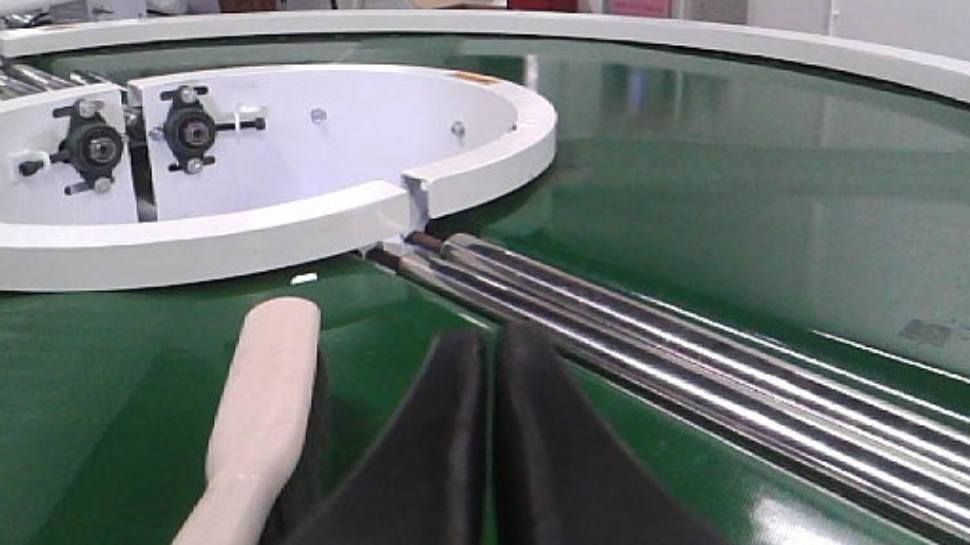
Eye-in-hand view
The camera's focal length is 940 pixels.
If I wanted my jaws lined up with the broom at (253, 430), how far would I slide sideways? [cm] Answer in a sentence.
My estimate is 8.7 cm to the left.

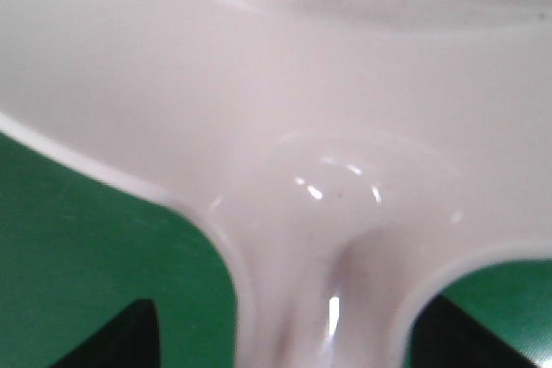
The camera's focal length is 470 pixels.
If I wanted my jaws lined up with the handle at (316, 366), how far would I slide sideways? [cm] Answer in a sentence.
My estimate is 0.7 cm to the right.

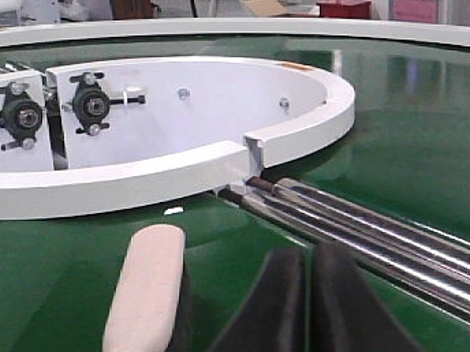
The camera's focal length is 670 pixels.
If I wanted my jaws lined up with the broom at (137, 319), how far would I slide sideways? [cm] Answer in a sentence.
My estimate is 8.7 cm to the left.

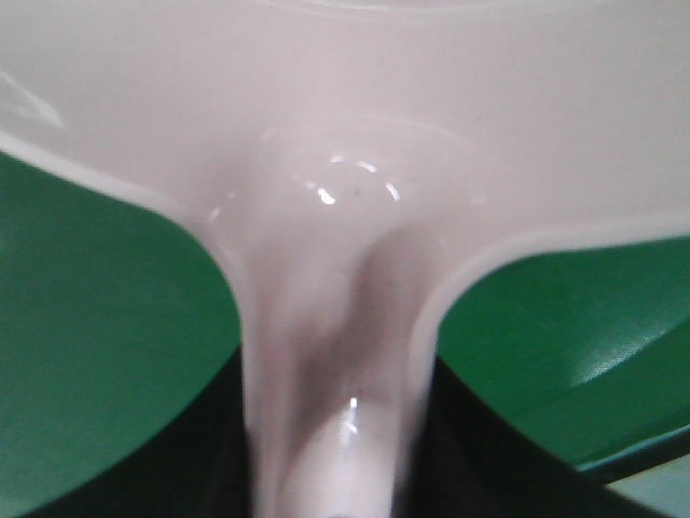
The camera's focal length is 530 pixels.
If I wanted my jaws lined up with the pan at (346, 130), how far would I slide sideways? [cm] Answer in a sentence.
My estimate is 0.4 cm to the right.

